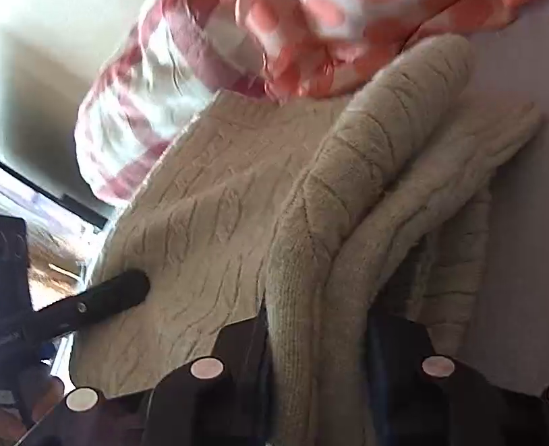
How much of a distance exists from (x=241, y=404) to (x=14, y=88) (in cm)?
96.9

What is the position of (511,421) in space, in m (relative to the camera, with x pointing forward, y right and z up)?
(0.066, 0.045, -0.041)

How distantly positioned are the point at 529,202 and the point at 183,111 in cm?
29.3

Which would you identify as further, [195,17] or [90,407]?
[195,17]

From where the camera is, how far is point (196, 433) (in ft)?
0.217

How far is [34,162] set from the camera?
116.7cm

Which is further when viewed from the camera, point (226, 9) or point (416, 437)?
point (226, 9)

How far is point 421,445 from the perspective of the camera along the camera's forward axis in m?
0.068

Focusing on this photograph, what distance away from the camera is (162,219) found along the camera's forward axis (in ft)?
0.671

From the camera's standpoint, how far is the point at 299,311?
9.6cm

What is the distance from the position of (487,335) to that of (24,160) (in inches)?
55.42

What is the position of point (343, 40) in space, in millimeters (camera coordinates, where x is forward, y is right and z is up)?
(257, 45, 122)

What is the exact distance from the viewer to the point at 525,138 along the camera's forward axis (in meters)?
0.144

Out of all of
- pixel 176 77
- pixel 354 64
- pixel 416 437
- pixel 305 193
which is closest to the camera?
pixel 416 437

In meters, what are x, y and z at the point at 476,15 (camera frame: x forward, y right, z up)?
(0.201, 0.116, 0.121)

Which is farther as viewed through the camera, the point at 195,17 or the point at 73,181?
the point at 73,181

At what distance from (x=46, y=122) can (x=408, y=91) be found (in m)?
0.990

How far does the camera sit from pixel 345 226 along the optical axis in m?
0.108

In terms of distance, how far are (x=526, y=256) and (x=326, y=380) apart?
0.302 feet

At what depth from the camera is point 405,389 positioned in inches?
2.99

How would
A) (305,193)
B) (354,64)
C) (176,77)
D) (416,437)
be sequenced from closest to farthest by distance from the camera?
(416,437), (305,193), (354,64), (176,77)

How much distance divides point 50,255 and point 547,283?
283.2cm

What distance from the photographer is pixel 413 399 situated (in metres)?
0.075
